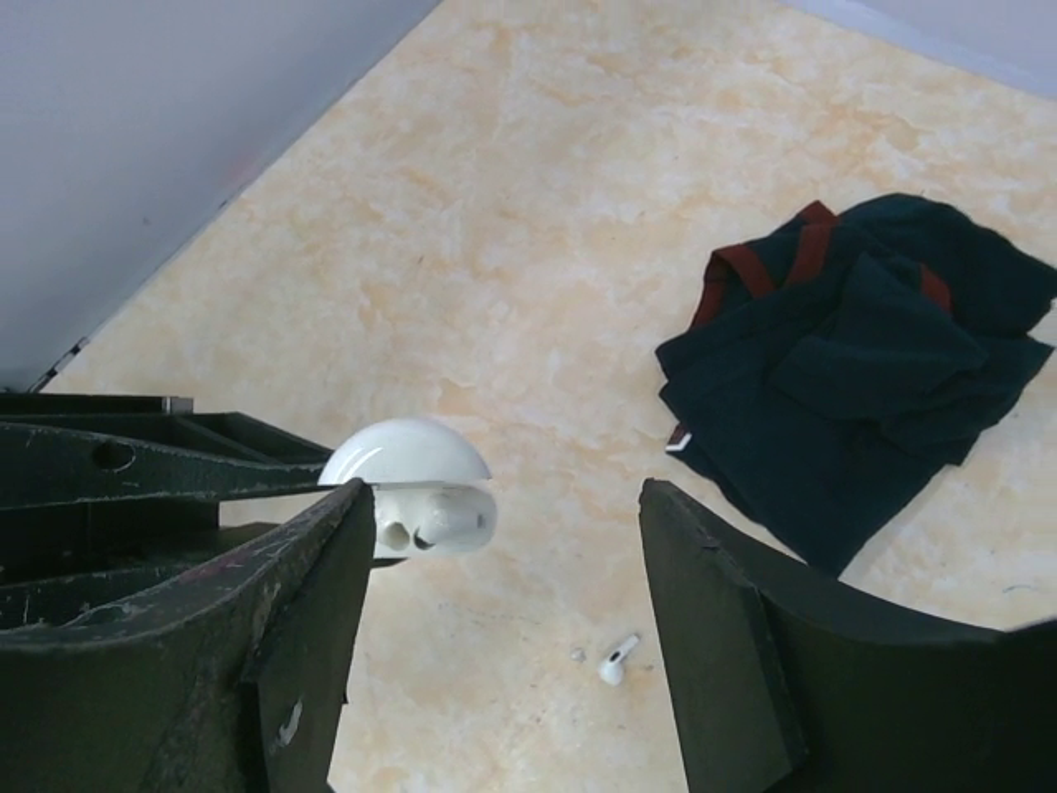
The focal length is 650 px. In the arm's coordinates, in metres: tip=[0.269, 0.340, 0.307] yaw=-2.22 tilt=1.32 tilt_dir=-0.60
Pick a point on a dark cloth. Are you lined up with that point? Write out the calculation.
Dark cloth: at (853, 347)
Where the gripper would land if lowered straight down: (605, 626)
Gap right in the image ≈ 0.154 m
Gap up in the image ≈ 0.137 m
Image right, in the arm's axes = (cos(yaw), sin(yaw)) = (cos(-2.22), sin(-2.22)) = (-0.605, -0.797)
Image up, in the arm's axes = (-sin(yaw), cos(yaw)) = (0.797, -0.605)
Move = gap right · image right + gap up · image up = 0.154 · (-0.605, -0.797) + 0.137 · (0.797, -0.605) = (0.016, -0.206) m
Goal = tip + move = (0.269, 0.340) + (0.016, -0.206) = (0.285, 0.134) m
Length of the move = √(0.016² + (-0.206)²) = 0.207 m
Lined up (within 0.02 m)? 0.207 ≥ 0.02, so no
